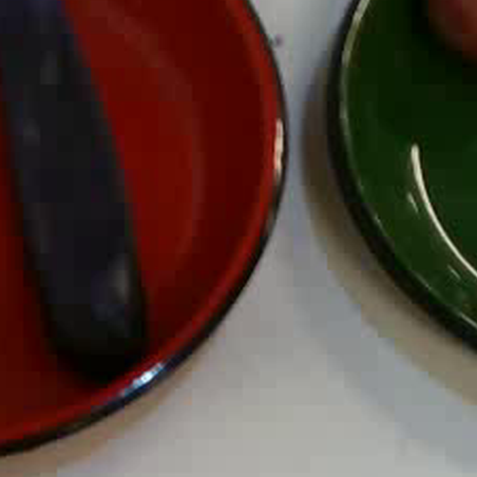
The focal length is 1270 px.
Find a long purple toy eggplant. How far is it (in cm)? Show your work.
Position in the image: (68, 172)
Edges: (8, 144), (107, 122)
Size in pixels = √((107 - 8)² + (144 - 122)²) = 101 px
Physical size ≈ 3.5 cm
Depth = focal length × physical size / size in pixels = 1270 × 3.5 / 101 = 44.0 cm
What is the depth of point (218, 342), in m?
0.45
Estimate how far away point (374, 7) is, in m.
0.46
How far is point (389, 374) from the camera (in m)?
0.44
